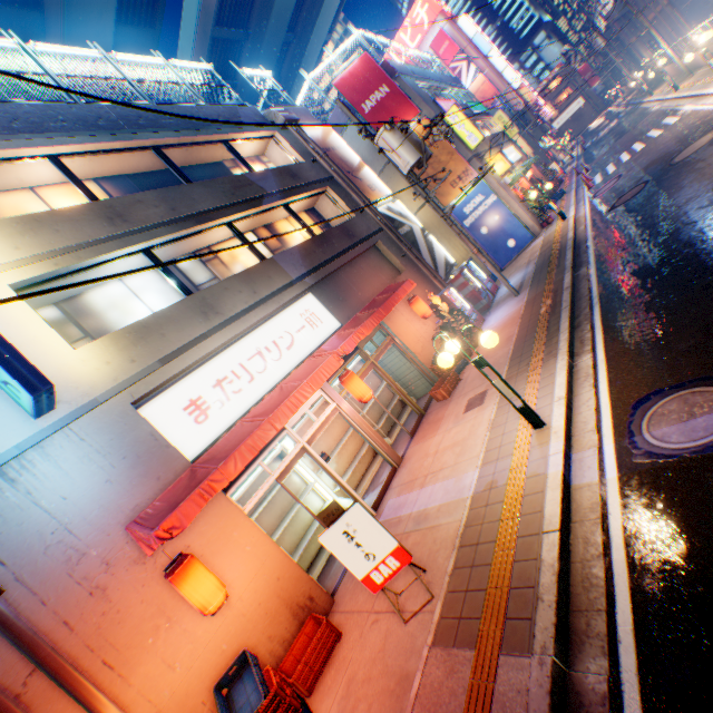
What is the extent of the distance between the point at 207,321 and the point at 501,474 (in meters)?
6.96

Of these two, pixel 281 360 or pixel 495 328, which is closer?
pixel 281 360

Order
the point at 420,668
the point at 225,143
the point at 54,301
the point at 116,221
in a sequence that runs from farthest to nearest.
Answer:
the point at 225,143 > the point at 116,221 > the point at 54,301 > the point at 420,668

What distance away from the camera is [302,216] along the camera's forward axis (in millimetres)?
14344

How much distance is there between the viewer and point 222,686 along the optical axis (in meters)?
5.37

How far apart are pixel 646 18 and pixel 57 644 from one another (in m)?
52.2

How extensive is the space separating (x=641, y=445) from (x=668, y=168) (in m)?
13.3

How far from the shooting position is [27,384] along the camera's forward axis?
5.09 meters

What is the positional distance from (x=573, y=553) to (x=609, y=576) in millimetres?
490

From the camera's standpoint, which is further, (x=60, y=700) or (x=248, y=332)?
(x=248, y=332)

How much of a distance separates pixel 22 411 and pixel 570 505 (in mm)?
8262

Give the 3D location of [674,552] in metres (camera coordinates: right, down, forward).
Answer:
(3.09, 1.90, 3.46)

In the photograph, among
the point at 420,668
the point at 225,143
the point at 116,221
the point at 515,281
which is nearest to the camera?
the point at 420,668

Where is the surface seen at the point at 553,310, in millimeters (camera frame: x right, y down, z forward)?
(5490, -1291, 9953)

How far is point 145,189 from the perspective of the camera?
10562 millimetres

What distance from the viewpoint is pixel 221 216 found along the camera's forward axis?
10273mm

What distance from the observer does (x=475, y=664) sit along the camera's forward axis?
151 inches

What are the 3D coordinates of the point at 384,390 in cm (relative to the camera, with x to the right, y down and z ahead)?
(106, 127, 1334)

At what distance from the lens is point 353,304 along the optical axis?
40.0ft

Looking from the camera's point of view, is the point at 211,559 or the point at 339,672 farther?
the point at 211,559

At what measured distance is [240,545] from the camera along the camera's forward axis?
644 cm

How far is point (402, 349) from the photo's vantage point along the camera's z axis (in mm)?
12312

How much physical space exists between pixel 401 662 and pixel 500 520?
2252mm
